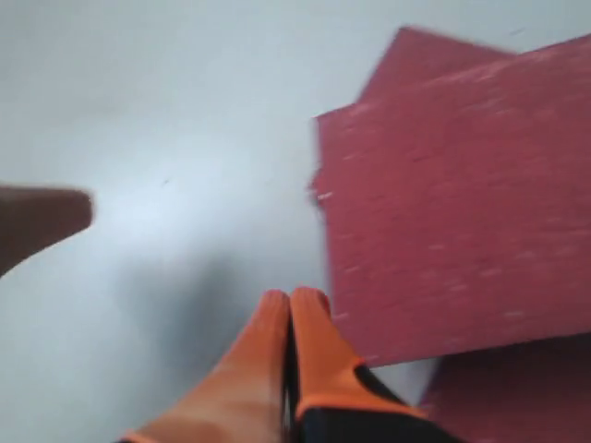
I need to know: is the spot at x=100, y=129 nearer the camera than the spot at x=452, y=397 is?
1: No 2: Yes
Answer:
1
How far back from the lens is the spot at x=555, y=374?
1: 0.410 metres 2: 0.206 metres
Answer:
2
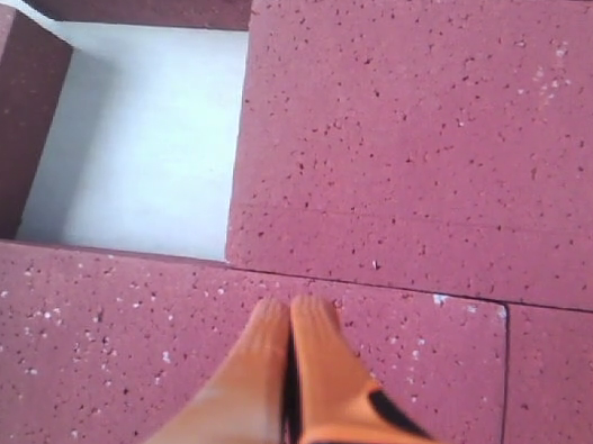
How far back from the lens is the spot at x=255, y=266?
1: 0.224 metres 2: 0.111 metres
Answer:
1
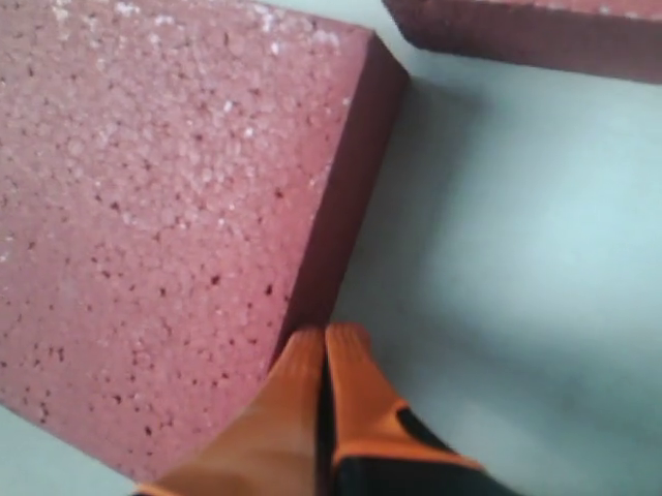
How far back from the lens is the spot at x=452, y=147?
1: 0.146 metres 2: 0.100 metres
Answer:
1
